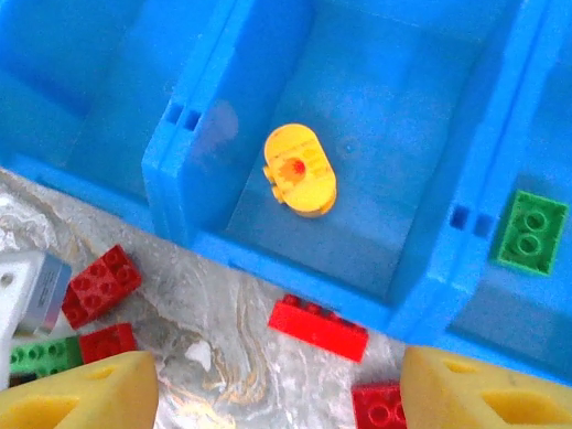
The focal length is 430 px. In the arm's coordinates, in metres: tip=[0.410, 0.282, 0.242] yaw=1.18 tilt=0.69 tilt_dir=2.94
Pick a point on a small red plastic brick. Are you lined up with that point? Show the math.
Small red plastic brick: pixel (299, 319)
Going straight down, the gripper lands at: (323, 330)
Offset right in the image ≈ -0.015 m
Offset up in the image ≈ 0.007 m
Image right, in the arm's axes = (cos(yaw), sin(yaw)) = (cos(1.18), sin(1.18)) = (0.381, 0.925)
Image up, in the arm's axes = (-sin(yaw), cos(yaw)) = (-0.925, 0.381)
Move = offset right × image right + offset up × image up = -0.015 × (0.381, 0.925) + 0.007 × (-0.925, 0.381) = (-0.012, -0.011) m
Target = tip + move = (0.410, 0.282) + (-0.012, -0.011) = (0.398, 0.271) m
Length of the move = √((-0.012)² + (-0.011)²) = 0.016 m
Lined up (within 0.02 m)? 0.016 < 0.02, so yes
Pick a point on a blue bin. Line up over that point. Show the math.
Blue bin: pixel (130, 78)
Going straight down, the gripper lands at: (323, 330)
Offset right in the image ≈ -0.155 m
Offset up in the image ≈ 0.205 m
Image right, in the arm's axes = (cos(yaw), sin(yaw)) = (cos(1.18), sin(1.18)) = (0.381, 0.925)
Image up, in the arm's axes = (-sin(yaw), cos(yaw)) = (-0.925, 0.381)
Move = offset right × image right + offset up × image up = -0.155 × (0.381, 0.925) + 0.205 × (-0.925, 0.381) = (-0.249, -0.065) m
Target = tip + move = (0.410, 0.282) + (-0.249, -0.065) = (0.161, 0.217) m
Length of the move = √((-0.249)² + (-0.065)²) = 0.257 m
Lined up before the move (within 0.02 m)? 0.257 ≥ 0.02, so no
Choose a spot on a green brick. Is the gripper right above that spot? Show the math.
Green brick: pixel (527, 245)
Going straight down, the gripper lands at: (323, 330)
Offset right in the image ≈ 0.135 m
Offset up in the image ≈ 0.051 m
Image right, in the arm's axes = (cos(yaw), sin(yaw)) = (cos(1.18), sin(1.18)) = (0.381, 0.925)
Image up, in the arm's axes = (-sin(yaw), cos(yaw)) = (-0.925, 0.381)
Move = offset right × image right + offset up × image up = 0.135 × (0.381, 0.925) + 0.051 × (-0.925, 0.381) = (0.004, 0.144) m
Target = tip + move = (0.410, 0.282) + (0.004, 0.144) = (0.414, 0.426) m
Length of the move = √(0.004² + 0.144²) = 0.144 m
Lined up (within 0.02 m)? 0.144 ≥ 0.02, so no
